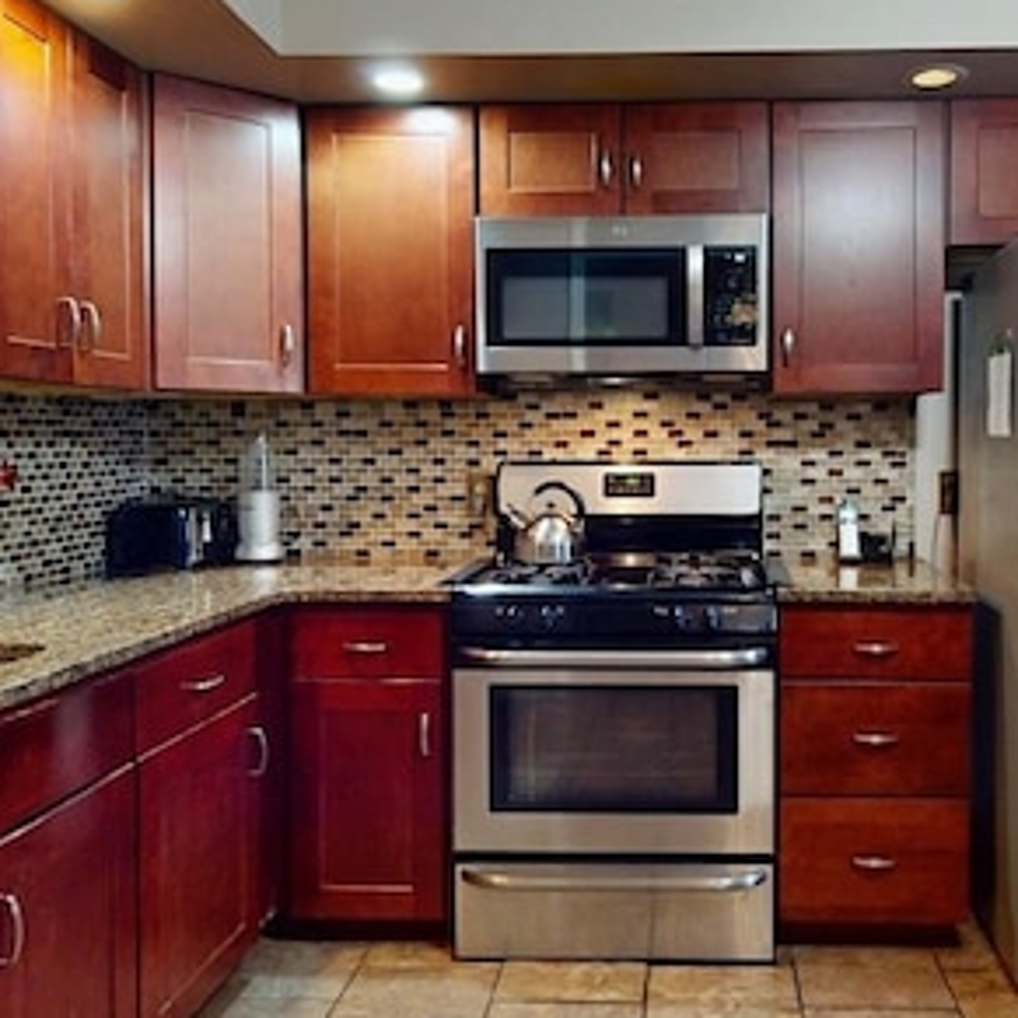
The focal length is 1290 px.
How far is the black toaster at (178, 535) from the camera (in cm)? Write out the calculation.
Endpoints: (103, 541), (237, 524)
Real size ≈ 35.6 cm
Size in the image = √((237 − 103)² + (541 − 524)²) = 135 px
Distance from the camera = focal length × real size ÷ size in the image = 1290 × 35.6 ÷ 135 = 340.2 cm
